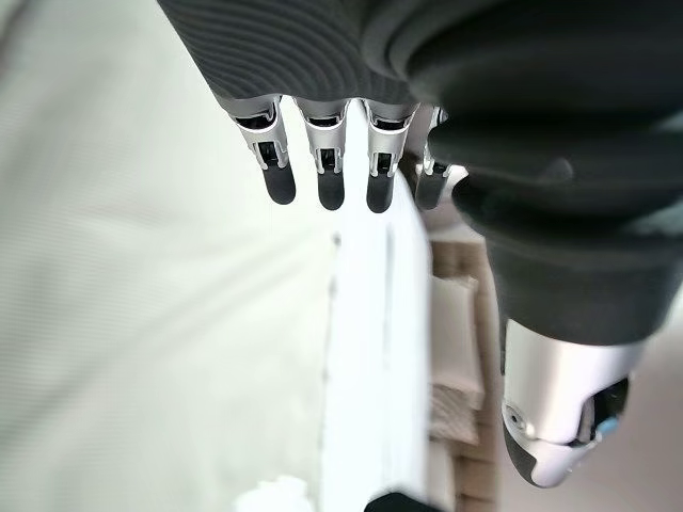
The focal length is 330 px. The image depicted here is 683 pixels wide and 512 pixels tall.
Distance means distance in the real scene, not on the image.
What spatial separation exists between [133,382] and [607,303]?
0.32 metres

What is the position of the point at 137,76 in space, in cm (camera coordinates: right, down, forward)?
(-19.0, -17.8, 30.0)

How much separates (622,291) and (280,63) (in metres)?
0.08

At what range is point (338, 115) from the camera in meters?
0.14

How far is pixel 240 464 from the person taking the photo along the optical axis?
355mm

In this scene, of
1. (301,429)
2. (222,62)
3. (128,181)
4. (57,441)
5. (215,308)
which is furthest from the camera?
(301,429)

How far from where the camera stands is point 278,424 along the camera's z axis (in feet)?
1.33

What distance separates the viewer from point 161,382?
29.2cm

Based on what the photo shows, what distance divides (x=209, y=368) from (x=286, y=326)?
11.6 cm

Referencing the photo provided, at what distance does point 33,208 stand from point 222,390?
0.725ft

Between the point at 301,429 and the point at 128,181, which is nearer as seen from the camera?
the point at 128,181

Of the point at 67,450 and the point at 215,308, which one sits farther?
the point at 215,308

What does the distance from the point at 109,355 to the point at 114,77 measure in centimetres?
23.7

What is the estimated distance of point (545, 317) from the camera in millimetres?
70

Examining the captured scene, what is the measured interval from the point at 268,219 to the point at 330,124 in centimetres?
27.8

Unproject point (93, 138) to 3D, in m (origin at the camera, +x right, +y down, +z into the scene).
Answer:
(-0.211, -0.113, 0.276)

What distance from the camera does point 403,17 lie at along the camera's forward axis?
0.165 feet

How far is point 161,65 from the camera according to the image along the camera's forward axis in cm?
31.3

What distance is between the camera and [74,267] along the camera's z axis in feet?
0.84

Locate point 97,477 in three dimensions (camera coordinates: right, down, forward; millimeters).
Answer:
(-190, 153, 252)

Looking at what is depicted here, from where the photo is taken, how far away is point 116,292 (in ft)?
0.88

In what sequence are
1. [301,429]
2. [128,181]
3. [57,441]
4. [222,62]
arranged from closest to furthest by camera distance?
[222,62] < [57,441] < [128,181] < [301,429]

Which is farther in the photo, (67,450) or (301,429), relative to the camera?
(301,429)
